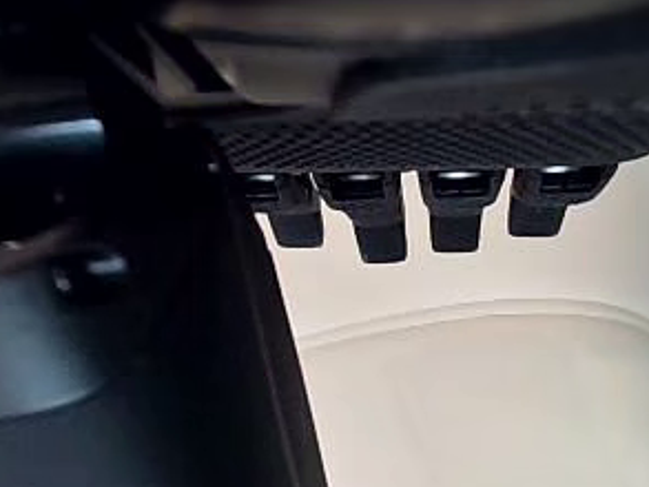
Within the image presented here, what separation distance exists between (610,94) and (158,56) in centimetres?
3.9

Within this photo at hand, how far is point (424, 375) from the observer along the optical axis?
1.202 feet

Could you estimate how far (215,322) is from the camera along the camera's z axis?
6.1 centimetres

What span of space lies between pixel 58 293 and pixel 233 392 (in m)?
0.018

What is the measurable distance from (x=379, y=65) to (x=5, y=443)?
0.142 feet

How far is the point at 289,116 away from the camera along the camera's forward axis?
0.066 m

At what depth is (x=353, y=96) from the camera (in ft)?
0.201

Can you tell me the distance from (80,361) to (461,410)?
313 millimetres

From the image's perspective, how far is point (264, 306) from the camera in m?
0.071

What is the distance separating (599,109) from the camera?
0.063 m

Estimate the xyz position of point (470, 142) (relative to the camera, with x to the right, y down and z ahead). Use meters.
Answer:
(0.016, -0.011, 0.073)

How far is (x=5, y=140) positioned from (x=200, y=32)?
0.058 feet

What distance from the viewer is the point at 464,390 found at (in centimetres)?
34.6

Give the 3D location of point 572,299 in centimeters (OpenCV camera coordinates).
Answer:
(12.7, 2.8, 33.1)

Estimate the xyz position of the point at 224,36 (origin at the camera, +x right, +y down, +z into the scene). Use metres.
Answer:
(-0.008, -0.016, 0.058)

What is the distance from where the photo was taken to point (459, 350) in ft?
1.176

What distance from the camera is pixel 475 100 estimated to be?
0.062m
